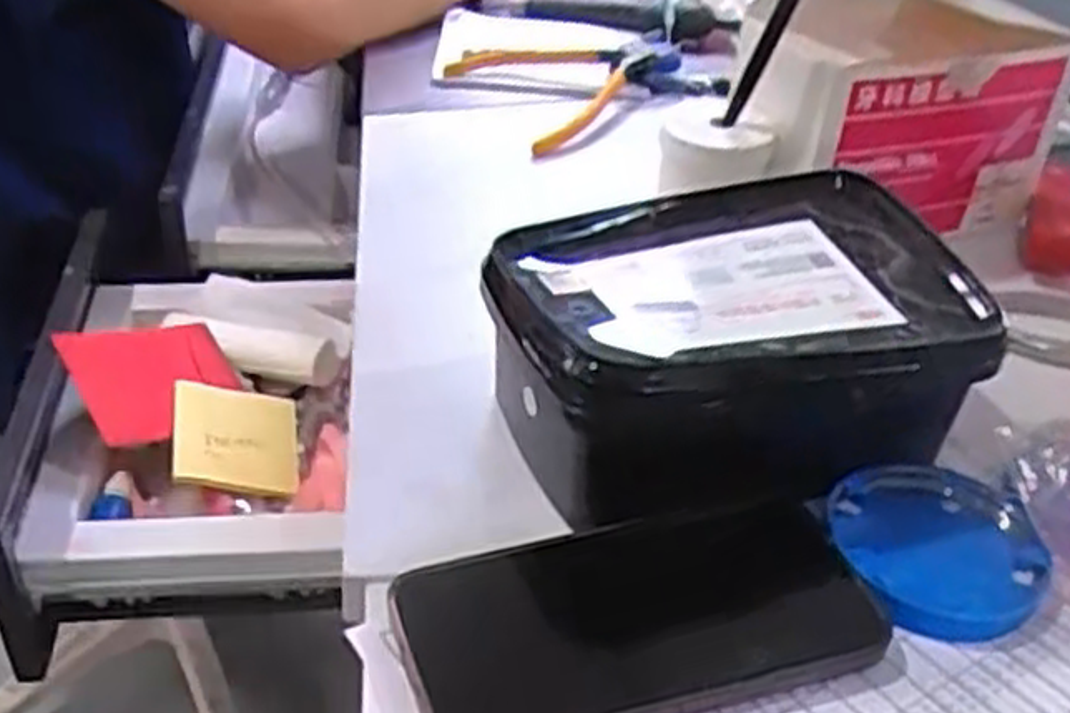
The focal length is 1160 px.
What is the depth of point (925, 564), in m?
0.414
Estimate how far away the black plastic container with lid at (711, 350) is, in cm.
47.0
